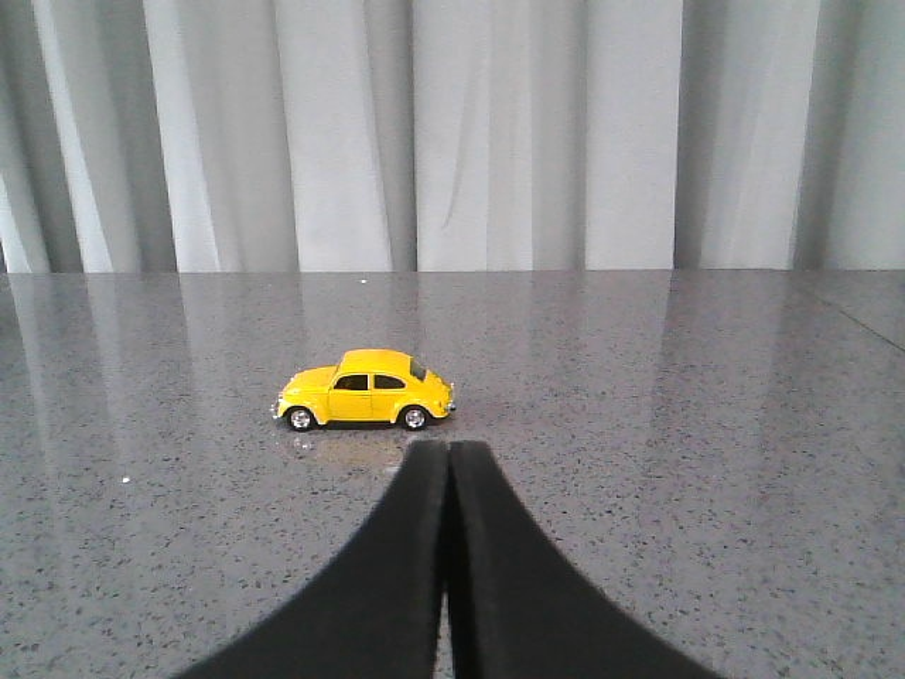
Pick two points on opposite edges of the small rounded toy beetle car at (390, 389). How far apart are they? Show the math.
Actual size ≈ 10.5 cm
Opposite edges: (281, 391), (451, 388)
Size in pixels = √((451 − 281)² + (391 − 388)²) = 170 px
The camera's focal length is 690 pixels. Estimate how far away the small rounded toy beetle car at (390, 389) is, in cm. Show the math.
Depth = focal length × actual size / size in pixels = 690 × 10.5 / 170 = 42.6 cm
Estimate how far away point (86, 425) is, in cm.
43.3
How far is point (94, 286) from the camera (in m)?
0.720
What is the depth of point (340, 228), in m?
0.751
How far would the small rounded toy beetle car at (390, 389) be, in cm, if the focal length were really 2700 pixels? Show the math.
Depth = focal length × actual size / size in pixels = 2700 × 10.5 / 170 = 166.8 cm
